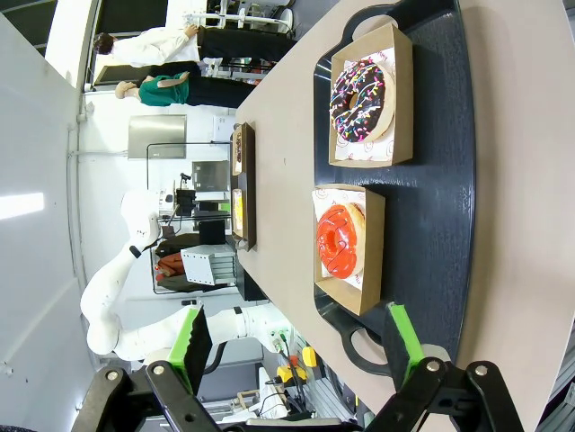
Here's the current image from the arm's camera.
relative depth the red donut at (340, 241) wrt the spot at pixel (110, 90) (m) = -3.5
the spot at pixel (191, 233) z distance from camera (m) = 4.1
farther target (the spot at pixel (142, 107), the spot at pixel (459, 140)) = spot at pixel (142, 107)
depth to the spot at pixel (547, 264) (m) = 0.2
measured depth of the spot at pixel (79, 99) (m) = 3.6
